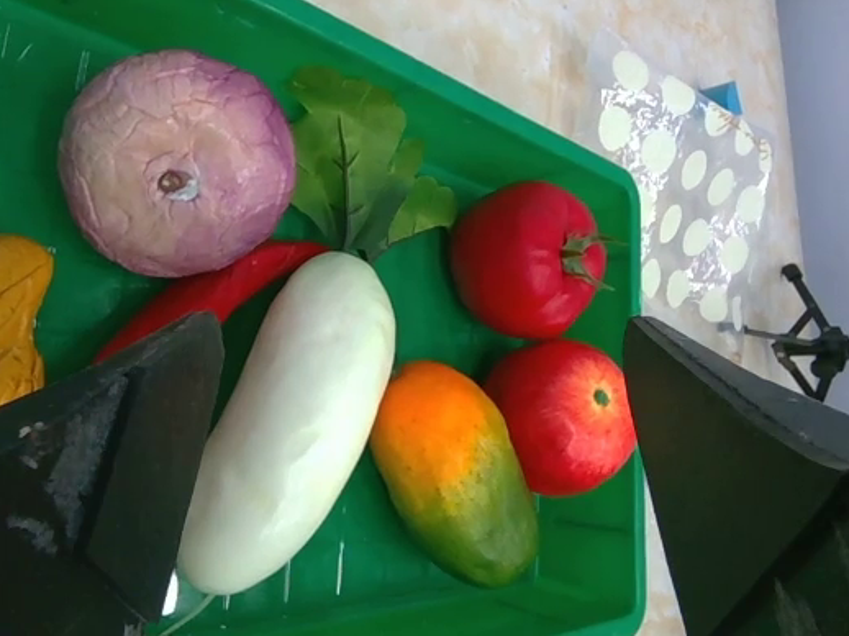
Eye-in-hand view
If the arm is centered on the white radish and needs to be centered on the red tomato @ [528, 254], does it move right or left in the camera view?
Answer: right
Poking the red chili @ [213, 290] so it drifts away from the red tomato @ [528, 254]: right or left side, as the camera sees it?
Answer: right
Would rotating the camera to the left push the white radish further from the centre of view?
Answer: no
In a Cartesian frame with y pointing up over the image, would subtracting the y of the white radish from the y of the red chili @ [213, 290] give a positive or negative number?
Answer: positive
